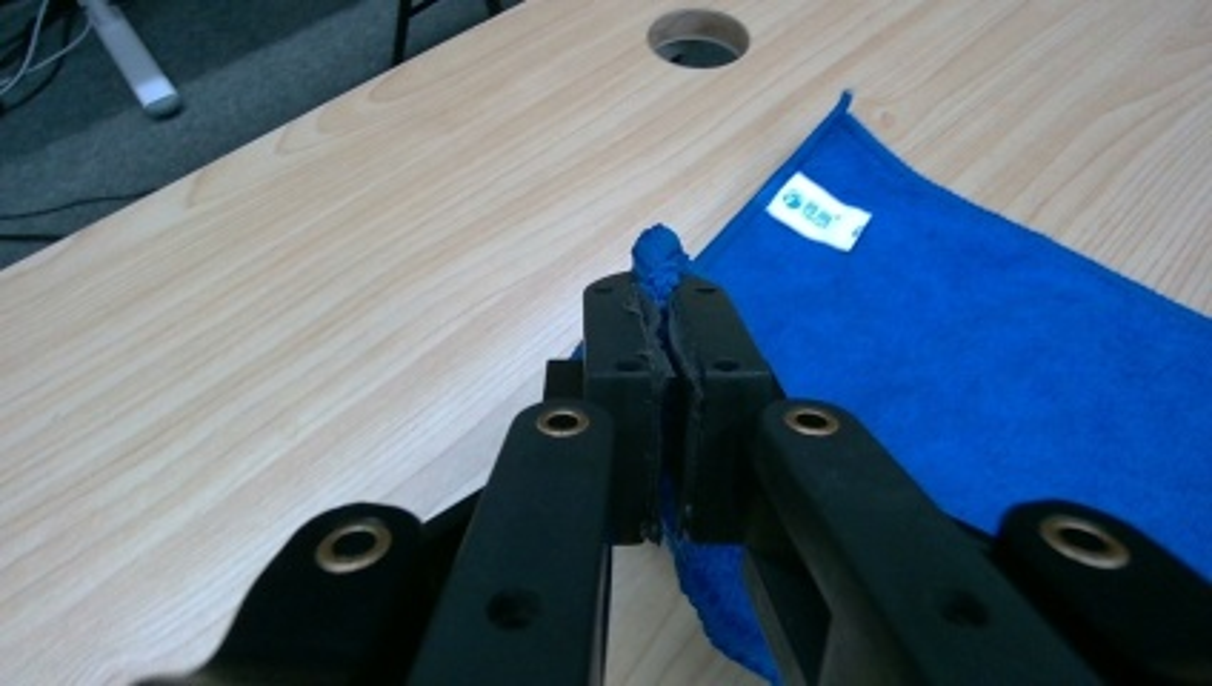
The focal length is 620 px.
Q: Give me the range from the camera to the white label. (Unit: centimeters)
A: 23cm
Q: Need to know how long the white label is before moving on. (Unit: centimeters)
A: 3cm
